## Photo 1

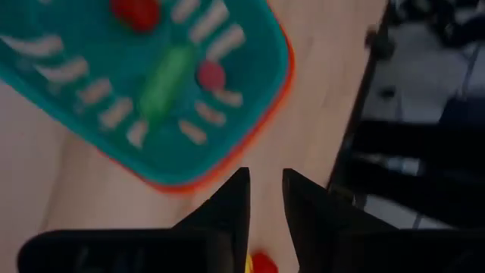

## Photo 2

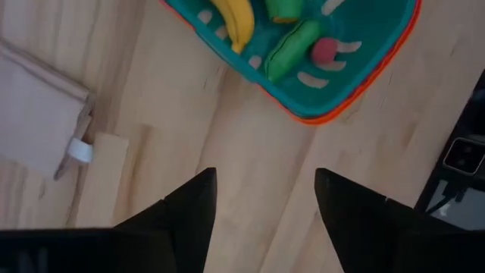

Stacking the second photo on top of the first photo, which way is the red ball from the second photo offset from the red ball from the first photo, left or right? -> Right.
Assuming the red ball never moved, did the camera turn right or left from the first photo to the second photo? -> Left.
